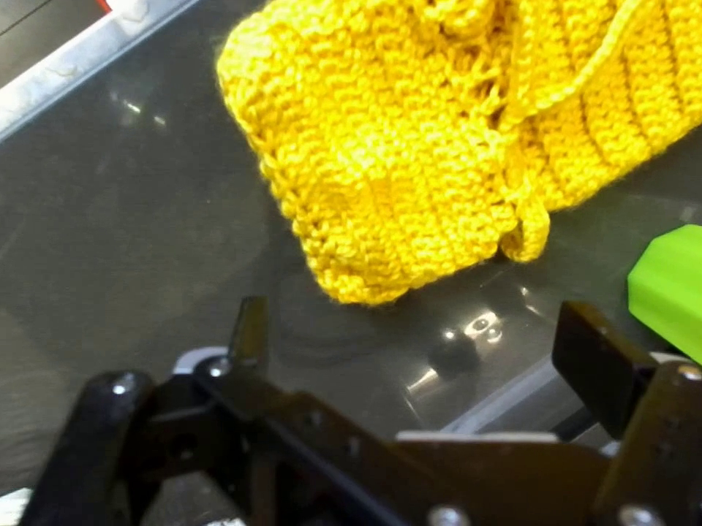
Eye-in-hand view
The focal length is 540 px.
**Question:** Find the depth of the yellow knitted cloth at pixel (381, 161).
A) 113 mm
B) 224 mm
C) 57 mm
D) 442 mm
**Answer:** B

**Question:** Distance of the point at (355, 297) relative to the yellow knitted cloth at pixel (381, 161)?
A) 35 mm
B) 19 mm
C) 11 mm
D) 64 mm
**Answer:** D

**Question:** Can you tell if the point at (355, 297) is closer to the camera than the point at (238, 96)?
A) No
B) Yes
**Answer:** A

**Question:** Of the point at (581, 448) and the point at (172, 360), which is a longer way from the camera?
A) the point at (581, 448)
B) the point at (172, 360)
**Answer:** B

